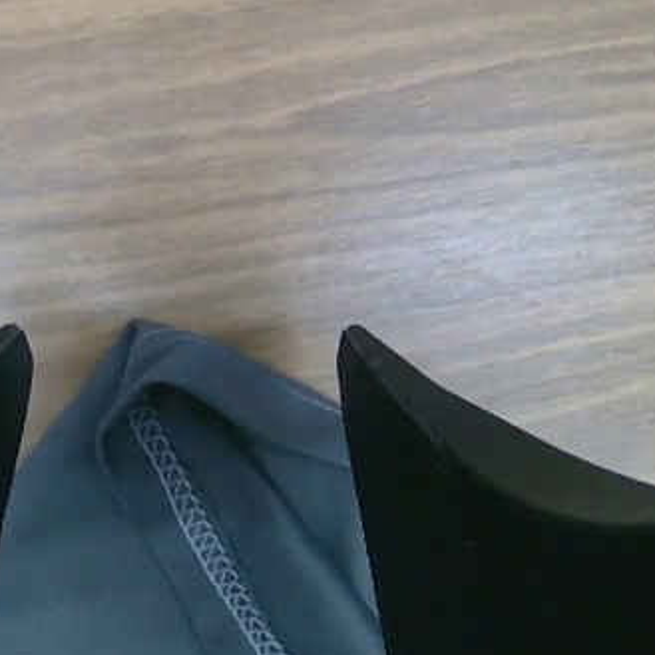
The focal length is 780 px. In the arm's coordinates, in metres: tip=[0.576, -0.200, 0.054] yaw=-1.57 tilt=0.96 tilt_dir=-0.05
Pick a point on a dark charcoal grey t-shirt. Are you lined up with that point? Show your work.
Dark charcoal grey t-shirt: at (182, 568)
Going straight down, the gripper lands at: (176, 338)
Error right in the image ≈ 0.001 m
Error up in the image ≈ -0.052 m
Image right, in the arm's axes = (cos(yaw), sin(yaw)) = (cos(-1.57), sin(-1.57)) = (0.001, -1.000)
Image up, in the arm's axes = (-sin(yaw), cos(yaw)) = (1.000, 0.001)
Move = error right · image right + error up · image up = 0.001 · (0.001, -1.000) + (-0.052) · (1.000, 0.001) = (-0.052, -0.001) m
Goal = tip + move = (0.576, -0.200) + (-0.052, -0.001) = (0.524, -0.201) m
Distance to move = √((-0.052)² + (-0.001)²) = 0.052 m
Lined up (within 0.02 m)? 0.052 ≥ 0.02, so no
